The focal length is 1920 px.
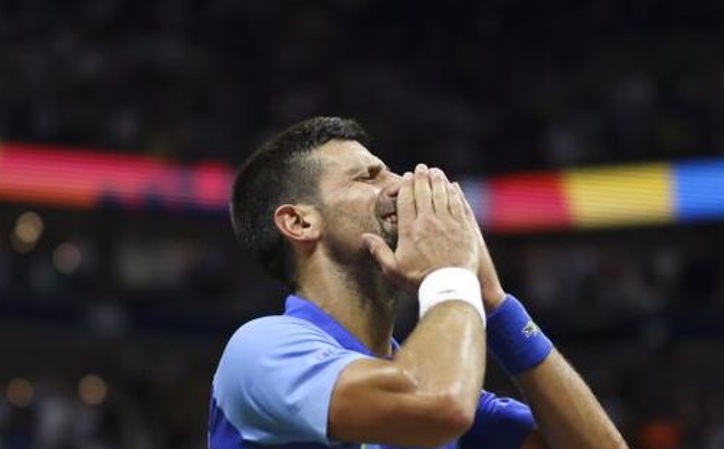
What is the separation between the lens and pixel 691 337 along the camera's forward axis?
3009 centimetres

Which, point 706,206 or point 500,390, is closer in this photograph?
point 500,390

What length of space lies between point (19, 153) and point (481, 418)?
28.3 meters

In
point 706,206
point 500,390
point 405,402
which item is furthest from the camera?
point 706,206

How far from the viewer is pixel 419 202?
3.77m

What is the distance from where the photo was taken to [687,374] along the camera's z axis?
31.8 meters

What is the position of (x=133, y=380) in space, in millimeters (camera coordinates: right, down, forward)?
(-3904, 2667, 32963)

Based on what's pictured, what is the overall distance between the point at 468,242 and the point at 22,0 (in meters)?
31.8

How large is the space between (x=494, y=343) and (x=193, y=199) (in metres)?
28.4

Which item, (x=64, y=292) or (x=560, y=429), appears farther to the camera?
(x=64, y=292)

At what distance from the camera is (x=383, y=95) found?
35.0 meters

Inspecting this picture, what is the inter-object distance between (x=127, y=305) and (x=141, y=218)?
2440 millimetres

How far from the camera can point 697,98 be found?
108 ft

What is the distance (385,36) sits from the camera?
37594 mm

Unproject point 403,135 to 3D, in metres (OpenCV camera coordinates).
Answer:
(0.73, -1.55, 33.69)

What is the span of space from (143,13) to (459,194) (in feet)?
106

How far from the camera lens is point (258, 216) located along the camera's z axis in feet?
13.0

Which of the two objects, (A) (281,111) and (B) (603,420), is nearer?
(B) (603,420)

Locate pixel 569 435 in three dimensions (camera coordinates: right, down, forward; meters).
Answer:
(0.42, 0.43, 3.89)

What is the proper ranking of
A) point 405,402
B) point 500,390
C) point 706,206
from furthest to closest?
1. point 706,206
2. point 500,390
3. point 405,402

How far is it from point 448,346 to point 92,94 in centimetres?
3019

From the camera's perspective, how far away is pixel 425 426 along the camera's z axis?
11.3 ft

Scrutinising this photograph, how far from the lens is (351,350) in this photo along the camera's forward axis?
3800mm
